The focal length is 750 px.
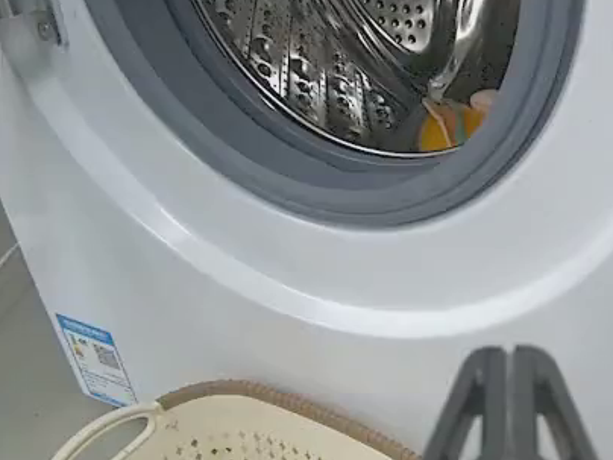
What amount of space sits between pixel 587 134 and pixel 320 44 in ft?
1.450

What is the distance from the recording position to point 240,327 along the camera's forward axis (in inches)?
24.40

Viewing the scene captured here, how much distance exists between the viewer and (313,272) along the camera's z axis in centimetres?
56.6

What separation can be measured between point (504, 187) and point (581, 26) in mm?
105

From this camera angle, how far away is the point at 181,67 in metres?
0.575

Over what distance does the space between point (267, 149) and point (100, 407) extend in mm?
425

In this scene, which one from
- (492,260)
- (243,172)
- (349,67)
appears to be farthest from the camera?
(349,67)

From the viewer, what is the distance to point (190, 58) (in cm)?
58.8

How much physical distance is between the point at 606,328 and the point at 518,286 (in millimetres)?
65

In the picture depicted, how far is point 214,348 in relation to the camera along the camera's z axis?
65.3 centimetres

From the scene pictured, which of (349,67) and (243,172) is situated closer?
(243,172)

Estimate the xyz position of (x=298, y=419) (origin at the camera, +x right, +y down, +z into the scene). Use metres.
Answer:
(-0.008, 0.154, 0.613)

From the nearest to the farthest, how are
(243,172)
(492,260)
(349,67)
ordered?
(492,260) < (243,172) < (349,67)

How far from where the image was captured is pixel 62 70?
60.5 centimetres

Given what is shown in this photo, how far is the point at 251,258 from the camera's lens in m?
0.594

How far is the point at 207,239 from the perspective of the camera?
61.1cm

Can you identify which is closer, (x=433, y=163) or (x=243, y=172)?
(x=433, y=163)

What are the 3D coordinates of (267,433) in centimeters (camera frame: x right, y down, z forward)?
(-3.4, 17.1, 63.8)

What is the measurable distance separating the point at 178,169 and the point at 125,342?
0.212 metres

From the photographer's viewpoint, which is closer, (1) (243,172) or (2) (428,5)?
(1) (243,172)

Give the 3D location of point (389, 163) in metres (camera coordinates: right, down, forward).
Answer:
(0.060, -0.049, 0.559)

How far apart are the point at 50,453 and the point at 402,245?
0.489 metres

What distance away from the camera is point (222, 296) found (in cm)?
61.1
